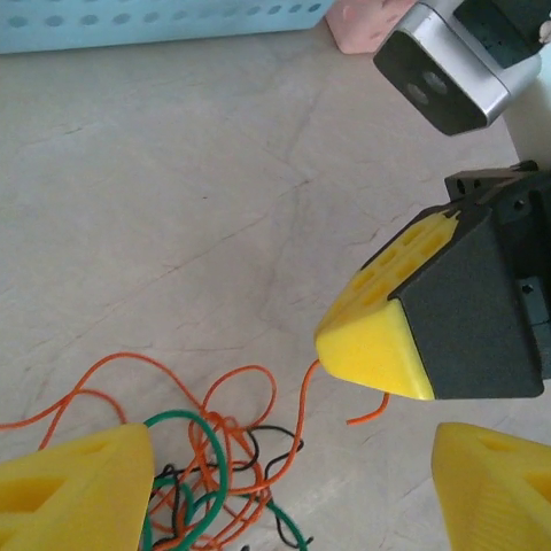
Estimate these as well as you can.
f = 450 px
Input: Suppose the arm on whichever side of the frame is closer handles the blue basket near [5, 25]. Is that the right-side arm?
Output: no
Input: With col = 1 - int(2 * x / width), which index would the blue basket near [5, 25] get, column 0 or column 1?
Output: column 1
